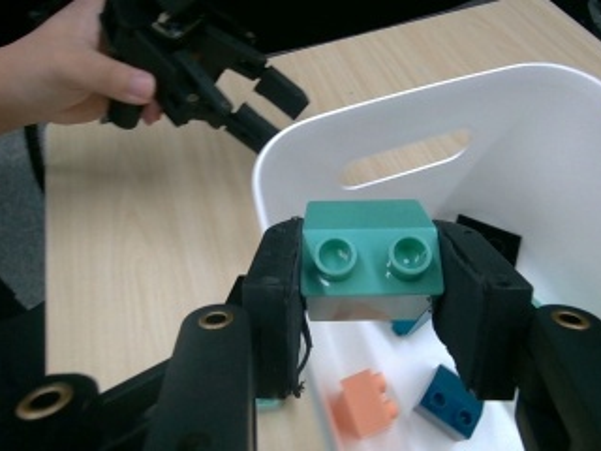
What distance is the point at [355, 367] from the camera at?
About 10.4 in
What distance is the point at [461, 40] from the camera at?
About 17.8 in
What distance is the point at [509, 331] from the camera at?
About 2.8 in
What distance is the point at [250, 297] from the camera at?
About 2.9 in
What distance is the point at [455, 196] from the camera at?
About 11.0 in
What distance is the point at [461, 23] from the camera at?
About 18.5 in
